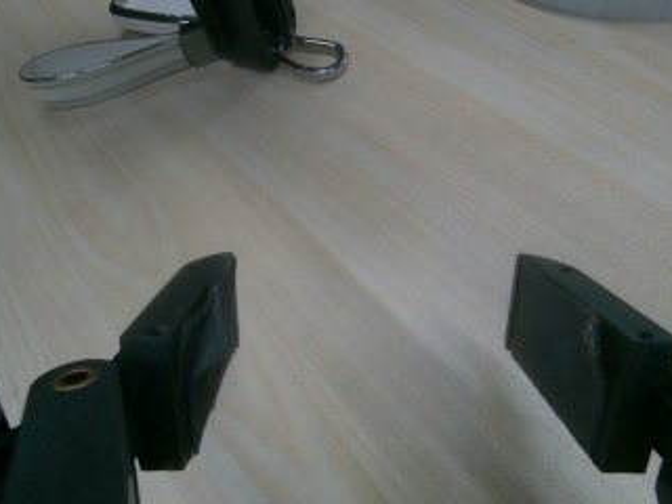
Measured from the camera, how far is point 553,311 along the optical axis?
83 mm

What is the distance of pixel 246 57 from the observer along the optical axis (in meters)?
0.189

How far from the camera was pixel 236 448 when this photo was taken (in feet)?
0.410

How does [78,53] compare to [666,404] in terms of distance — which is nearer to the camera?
[666,404]

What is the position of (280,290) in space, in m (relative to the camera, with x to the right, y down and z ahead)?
(-0.018, 0.012, 0.146)

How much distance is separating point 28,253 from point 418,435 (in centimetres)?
15.5

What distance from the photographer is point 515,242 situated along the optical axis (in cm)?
14.1

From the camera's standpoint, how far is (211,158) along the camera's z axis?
0.178 m

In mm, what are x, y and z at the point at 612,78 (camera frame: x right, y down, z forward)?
(100, -63, 165)

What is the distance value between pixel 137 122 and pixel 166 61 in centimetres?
3.0

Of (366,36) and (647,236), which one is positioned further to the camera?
(366,36)

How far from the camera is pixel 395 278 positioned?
0.465 ft

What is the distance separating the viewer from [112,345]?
0.146m

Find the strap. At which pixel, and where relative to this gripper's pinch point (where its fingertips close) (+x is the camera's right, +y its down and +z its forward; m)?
(97,61), offset (-0.114, -0.092, 0.089)

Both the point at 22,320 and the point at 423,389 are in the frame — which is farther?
the point at 22,320

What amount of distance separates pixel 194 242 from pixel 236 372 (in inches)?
1.99

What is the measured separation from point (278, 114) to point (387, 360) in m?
0.108

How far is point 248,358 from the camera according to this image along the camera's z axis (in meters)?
0.137
